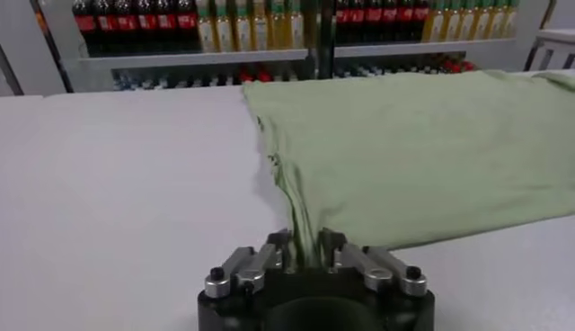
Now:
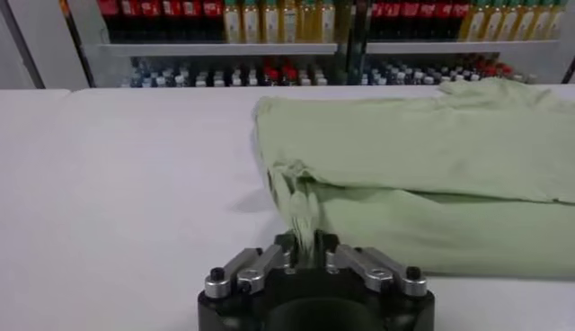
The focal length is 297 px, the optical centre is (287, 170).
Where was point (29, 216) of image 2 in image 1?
out of view
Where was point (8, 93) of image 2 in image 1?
out of view
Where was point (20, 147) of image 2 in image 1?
out of view
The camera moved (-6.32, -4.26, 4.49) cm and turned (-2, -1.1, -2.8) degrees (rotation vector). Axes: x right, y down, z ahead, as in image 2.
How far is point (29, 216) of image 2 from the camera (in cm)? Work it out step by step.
In image 1: out of view, so can't triangulate
Depth ≈ 25.8 cm
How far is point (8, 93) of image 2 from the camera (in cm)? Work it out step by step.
In image 1: out of view, so can't triangulate
Depth ≈ 47.6 cm
